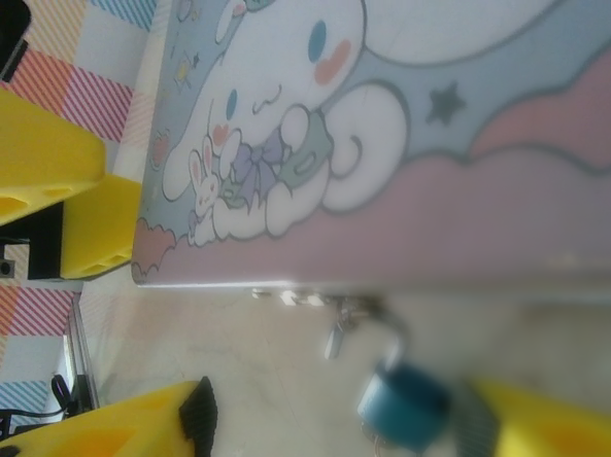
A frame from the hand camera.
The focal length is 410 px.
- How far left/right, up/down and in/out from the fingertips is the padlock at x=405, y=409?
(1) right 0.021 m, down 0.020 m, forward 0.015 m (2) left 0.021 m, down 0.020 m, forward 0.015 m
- 1
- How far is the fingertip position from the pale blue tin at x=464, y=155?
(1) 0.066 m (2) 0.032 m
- 1
